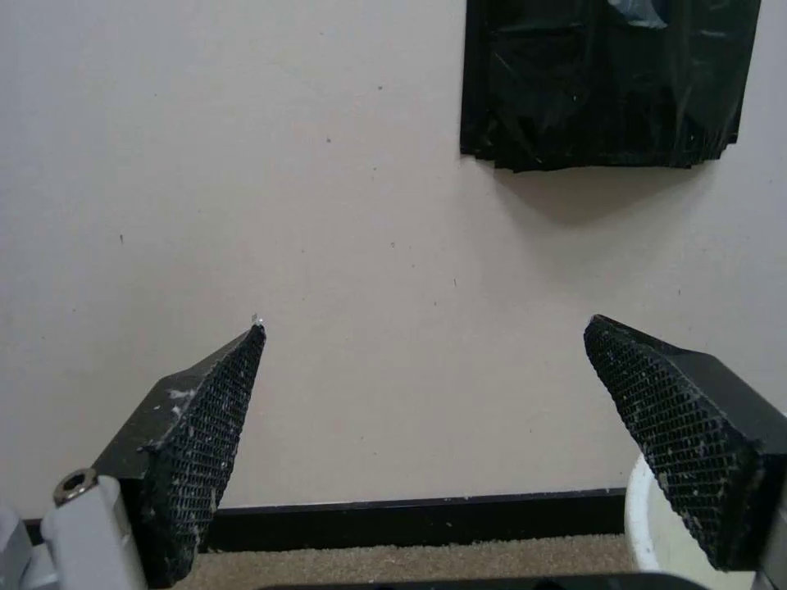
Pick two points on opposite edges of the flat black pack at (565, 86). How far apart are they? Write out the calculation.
Real span ≈ 31.2 cm
Opposite edges: (462, 86), (744, 86)
Apparent span = 744 - 462 = 282 px
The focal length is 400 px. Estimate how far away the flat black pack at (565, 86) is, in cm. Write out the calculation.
Depth = focal length × real span / apparent span = 400 × 31.2 / 282 = 44.3 cm
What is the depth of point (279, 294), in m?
0.504
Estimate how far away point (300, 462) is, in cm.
55.4
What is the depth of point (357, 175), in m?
0.474
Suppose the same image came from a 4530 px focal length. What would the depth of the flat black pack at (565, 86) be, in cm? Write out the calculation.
Depth = focal length × real span / apparent span = 4530 × 31.2 / 282 = 501.2 cm
